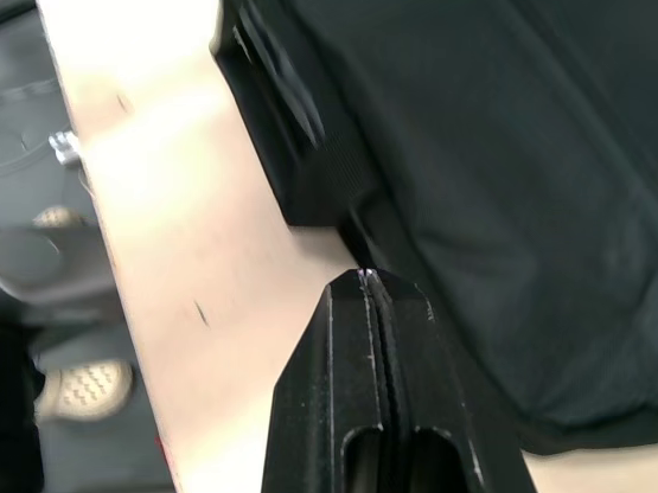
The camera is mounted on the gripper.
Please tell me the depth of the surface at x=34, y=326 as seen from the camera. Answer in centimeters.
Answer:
Estimated at 40.4 centimeters.
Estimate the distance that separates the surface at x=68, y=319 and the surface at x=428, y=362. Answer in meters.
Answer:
It's about 0.444 meters.
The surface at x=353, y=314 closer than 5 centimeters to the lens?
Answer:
No
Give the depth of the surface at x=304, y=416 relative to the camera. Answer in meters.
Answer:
The depth is 0.060 meters.
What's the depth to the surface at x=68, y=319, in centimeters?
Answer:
Maybe 42.5 centimeters.
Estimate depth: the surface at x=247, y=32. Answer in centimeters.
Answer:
Depth: 24.7 centimeters.
